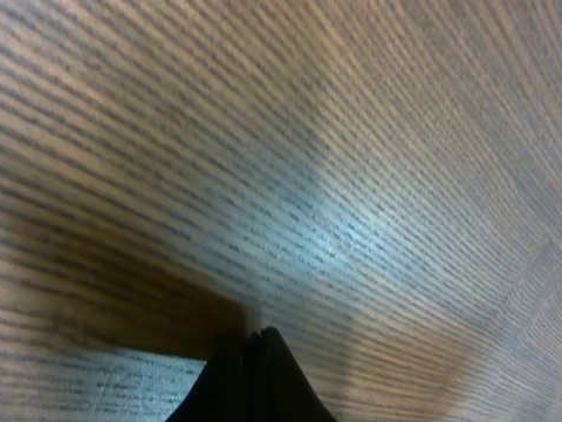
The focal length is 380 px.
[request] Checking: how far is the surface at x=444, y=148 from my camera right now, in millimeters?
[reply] 111 mm from the camera.
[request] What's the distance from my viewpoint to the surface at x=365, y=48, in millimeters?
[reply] About 85 mm.
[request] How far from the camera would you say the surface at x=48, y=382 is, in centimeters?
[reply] 7.4 cm or so.
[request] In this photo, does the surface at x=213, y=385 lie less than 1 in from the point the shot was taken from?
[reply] nope
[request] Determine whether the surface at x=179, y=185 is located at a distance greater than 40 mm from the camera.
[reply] yep
